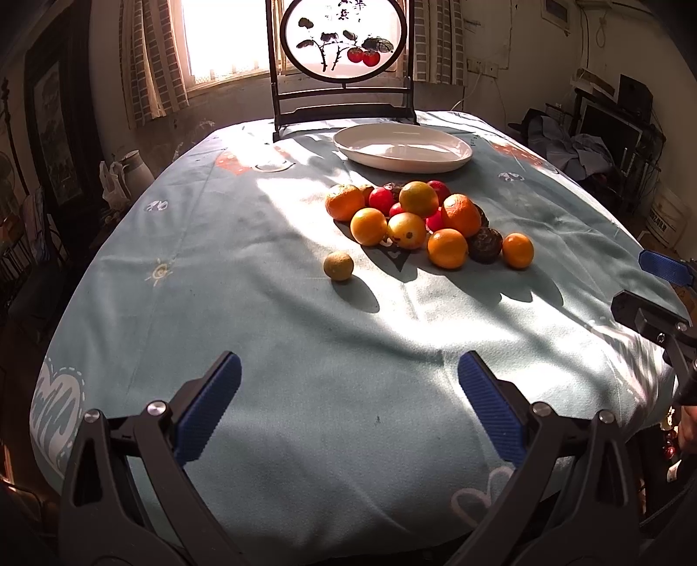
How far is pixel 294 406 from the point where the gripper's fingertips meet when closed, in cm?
6.4

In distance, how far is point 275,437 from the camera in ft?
0.447

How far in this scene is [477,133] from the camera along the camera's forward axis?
0.565 m

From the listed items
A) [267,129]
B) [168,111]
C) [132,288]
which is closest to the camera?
[132,288]

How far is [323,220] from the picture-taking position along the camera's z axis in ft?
1.003

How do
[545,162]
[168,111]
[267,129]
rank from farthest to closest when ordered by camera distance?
[168,111], [267,129], [545,162]

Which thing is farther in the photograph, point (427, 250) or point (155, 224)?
point (155, 224)

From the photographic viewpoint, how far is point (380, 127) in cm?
51.9

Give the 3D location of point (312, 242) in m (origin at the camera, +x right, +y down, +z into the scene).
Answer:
(-0.038, -0.035, 0.276)

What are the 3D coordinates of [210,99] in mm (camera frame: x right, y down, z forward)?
(-657, -842, 938)

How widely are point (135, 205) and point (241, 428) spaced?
1.464 ft

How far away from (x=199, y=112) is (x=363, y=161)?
1128mm

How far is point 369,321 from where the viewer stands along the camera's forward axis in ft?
0.670

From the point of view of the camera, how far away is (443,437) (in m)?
0.130

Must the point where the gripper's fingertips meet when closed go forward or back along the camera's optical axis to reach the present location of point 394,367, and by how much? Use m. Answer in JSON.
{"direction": "forward", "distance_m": 0.043}

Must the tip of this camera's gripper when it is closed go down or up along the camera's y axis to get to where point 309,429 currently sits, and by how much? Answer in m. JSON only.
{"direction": "down", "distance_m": 0.058}

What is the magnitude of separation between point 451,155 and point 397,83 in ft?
2.919

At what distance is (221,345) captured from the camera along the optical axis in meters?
0.189

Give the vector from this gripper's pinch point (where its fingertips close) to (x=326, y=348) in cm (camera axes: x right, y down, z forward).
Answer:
(-1.6, 1.7, 5.7)

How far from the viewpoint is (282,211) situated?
322mm

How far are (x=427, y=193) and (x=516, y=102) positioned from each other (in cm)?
148.3

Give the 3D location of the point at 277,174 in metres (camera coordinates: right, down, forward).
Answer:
(-0.115, -0.166, 0.404)

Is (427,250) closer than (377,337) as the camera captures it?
No

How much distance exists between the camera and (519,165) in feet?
1.395

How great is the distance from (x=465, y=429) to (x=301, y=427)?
100 mm

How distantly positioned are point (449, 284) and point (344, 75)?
58.9 centimetres

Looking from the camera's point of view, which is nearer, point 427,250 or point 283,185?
point 427,250
